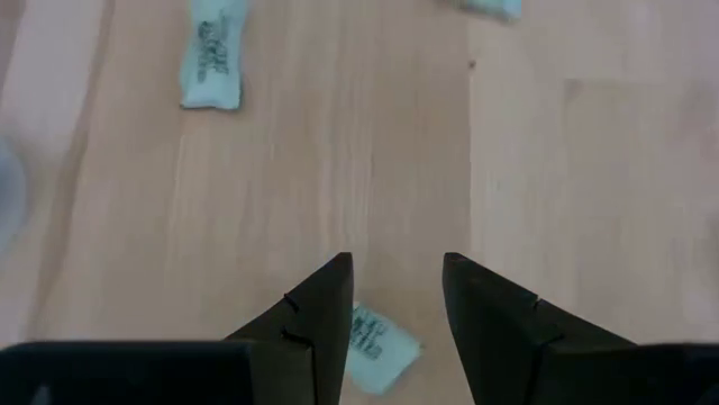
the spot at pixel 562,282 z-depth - 16 centimetres.
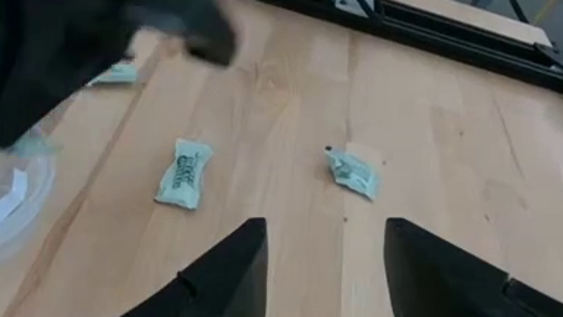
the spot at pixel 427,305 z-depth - 8 centimetres.
